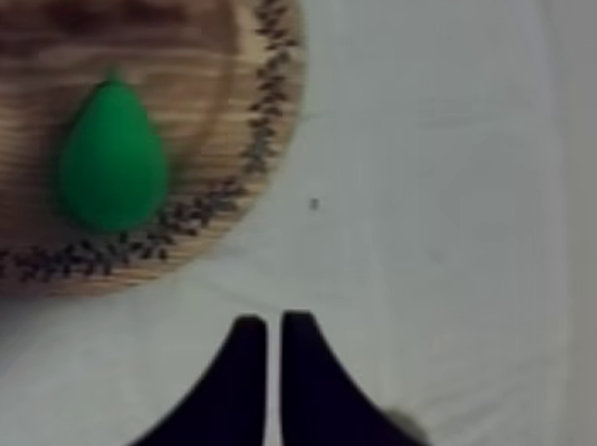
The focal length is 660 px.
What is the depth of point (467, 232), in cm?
48.9
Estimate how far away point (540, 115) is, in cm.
51.7
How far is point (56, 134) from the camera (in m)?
0.360
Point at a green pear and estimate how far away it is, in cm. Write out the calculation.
Pixel: (114, 159)
Edges: (73, 217), (149, 120)
Size in the image = sqrt((149 - 73)^2 + (217 - 120)^2) = 123 px
Real size ≈ 6.6 cm
Depth = focal length * real size / size in the image = 660 * 6.6 / 123 = 35.4 cm
